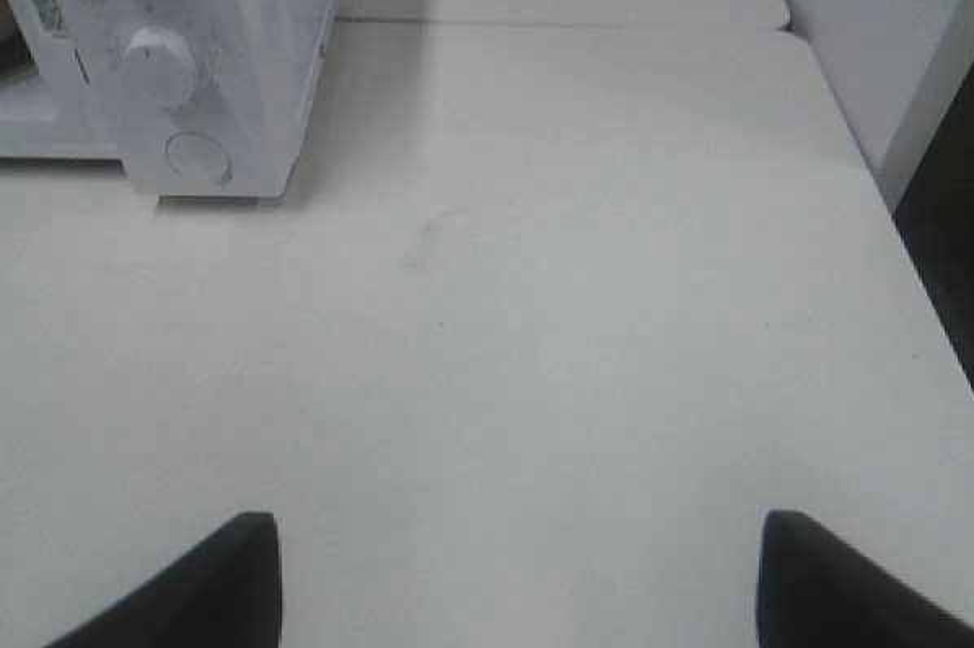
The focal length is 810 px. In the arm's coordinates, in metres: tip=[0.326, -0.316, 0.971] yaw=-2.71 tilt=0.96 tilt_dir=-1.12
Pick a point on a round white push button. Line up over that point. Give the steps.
Round white push button: at (196, 155)
Spot straight below the gripper: below the image
Gap right in the image: about -0.192 m
Gap up in the image: about 0.332 m
Image right, in the arm's axes = (cos(yaw), sin(yaw)) = (cos(-2.71), sin(-2.71)) = (-0.908, -0.418)
Image up, in the arm's axes = (-sin(yaw), cos(yaw)) = (0.418, -0.908)
Move = gap right * image right + gap up * image up = -0.192 * (-0.908, -0.418) + 0.332 * (0.418, -0.908) = (0.313, -0.221) m
Goal = tip + move = (0.326, -0.316) + (0.313, -0.221) = (0.639, -0.537) m
Distance to move = sqrt(0.313^2 + (-0.221)^2) = 0.383 m
Lined up to begin with (within 0.02 m)? 0.383 >= 0.02, so no
